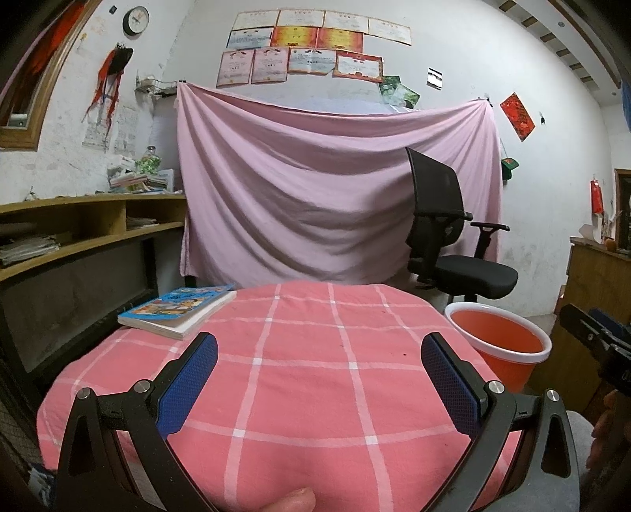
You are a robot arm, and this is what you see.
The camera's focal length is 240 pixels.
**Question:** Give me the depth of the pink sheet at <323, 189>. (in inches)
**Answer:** Approximately 45.0 in

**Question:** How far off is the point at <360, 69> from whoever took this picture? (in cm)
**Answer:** Approximately 103.4 cm

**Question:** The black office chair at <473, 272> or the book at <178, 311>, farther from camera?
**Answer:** The black office chair

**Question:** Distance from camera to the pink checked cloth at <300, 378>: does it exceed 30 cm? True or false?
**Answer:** False

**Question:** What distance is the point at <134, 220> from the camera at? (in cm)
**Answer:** Approximately 79.3 cm

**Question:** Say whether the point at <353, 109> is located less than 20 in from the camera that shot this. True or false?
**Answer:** False

